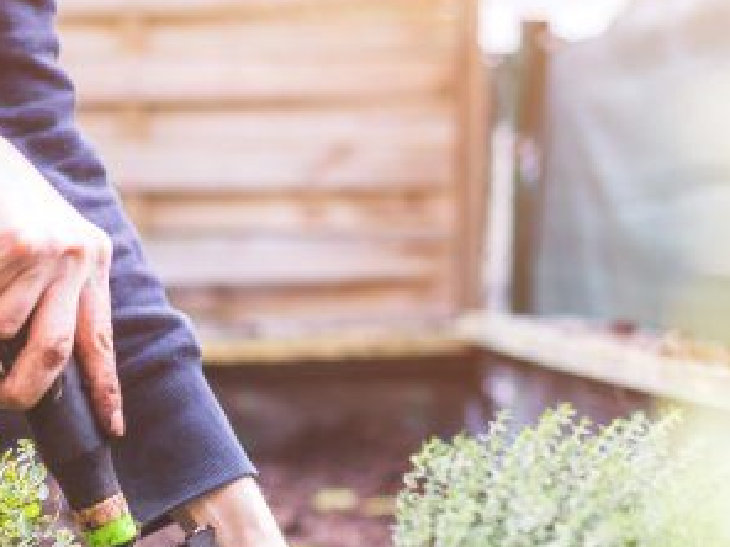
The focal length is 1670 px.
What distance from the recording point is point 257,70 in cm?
481

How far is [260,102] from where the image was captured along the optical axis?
484cm

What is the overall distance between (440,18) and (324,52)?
363mm

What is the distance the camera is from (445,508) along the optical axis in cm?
120

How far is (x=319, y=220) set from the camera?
491 cm

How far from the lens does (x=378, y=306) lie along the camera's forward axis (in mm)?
4930

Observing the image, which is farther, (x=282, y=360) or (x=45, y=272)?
(x=282, y=360)

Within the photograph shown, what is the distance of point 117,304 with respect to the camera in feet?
5.29

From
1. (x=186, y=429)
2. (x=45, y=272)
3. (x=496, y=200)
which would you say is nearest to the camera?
(x=45, y=272)

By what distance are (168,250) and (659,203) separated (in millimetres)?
1657

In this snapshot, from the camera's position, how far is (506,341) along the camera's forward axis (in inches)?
161

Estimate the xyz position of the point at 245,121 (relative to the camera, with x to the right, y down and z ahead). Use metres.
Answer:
(-0.35, -0.44, 4.82)

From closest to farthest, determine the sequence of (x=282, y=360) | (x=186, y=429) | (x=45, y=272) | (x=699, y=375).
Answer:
(x=45, y=272)
(x=186, y=429)
(x=699, y=375)
(x=282, y=360)

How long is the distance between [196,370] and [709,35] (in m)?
2.00

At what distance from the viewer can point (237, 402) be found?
4543 mm

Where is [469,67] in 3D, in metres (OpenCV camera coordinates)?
(0.30, -0.60, 4.91)

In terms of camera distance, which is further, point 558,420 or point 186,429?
point 186,429

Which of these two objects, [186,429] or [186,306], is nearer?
[186,429]

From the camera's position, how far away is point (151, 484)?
160 cm

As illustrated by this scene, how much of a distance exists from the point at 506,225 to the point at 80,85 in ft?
4.95

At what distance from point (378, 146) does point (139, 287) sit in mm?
3279

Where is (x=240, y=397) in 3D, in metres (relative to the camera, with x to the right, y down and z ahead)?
(-0.34, 0.34, 4.56)

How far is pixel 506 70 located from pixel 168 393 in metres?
3.66
